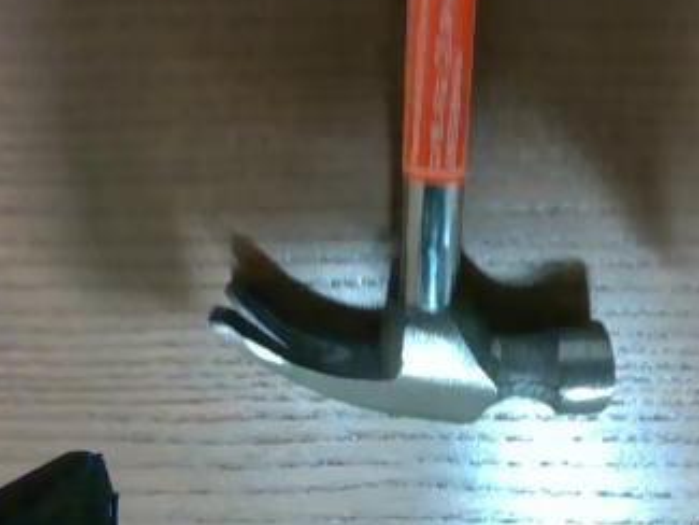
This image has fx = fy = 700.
<question>You're looking through the wrist camera. How would you move to aim straight at the red label? Round it.</question>
<answer>right by 0 cm; up by 6 cm</answer>
<question>how far ahead of the gripper tips is the hammer along its axis
Round it.</question>
<answer>2 cm</answer>
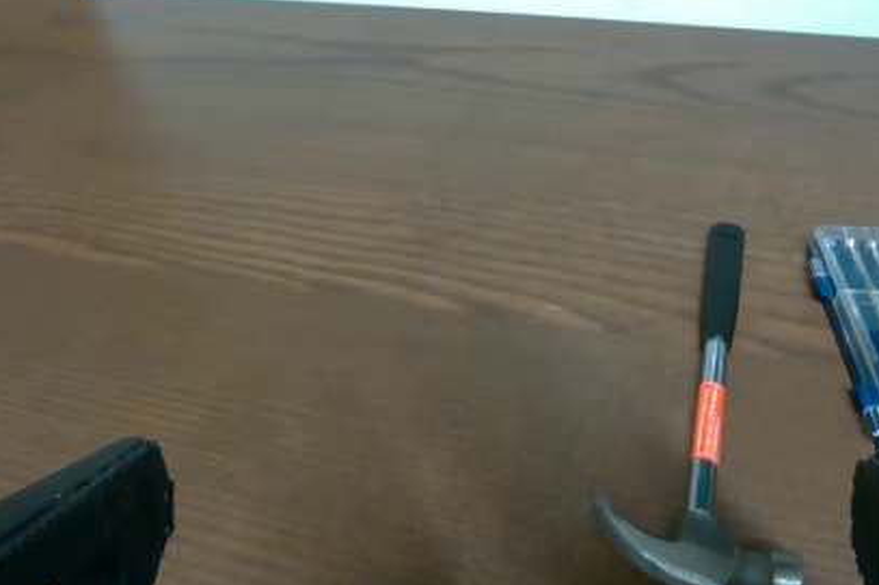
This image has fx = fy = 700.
<question>You're looking through the wrist camera. How would you move to aim straight at the hammer? Round it.</question>
<answer>right by 6 cm; down by 11 cm</answer>
<question>how far ahead of the gripper tips is the hammer along its axis
Round it.</question>
<answer>8 cm</answer>
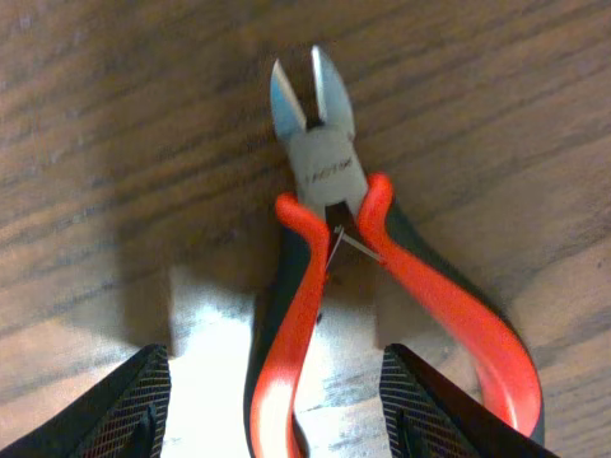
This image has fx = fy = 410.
<question>You're looking through the wrist camera. How would you move to aim straight at the pliers? Round it.</question>
<answer>right by 1 cm; up by 4 cm</answer>
<question>how far ahead of the gripper tips is the pliers along its axis
Round it.</question>
<answer>1 cm</answer>
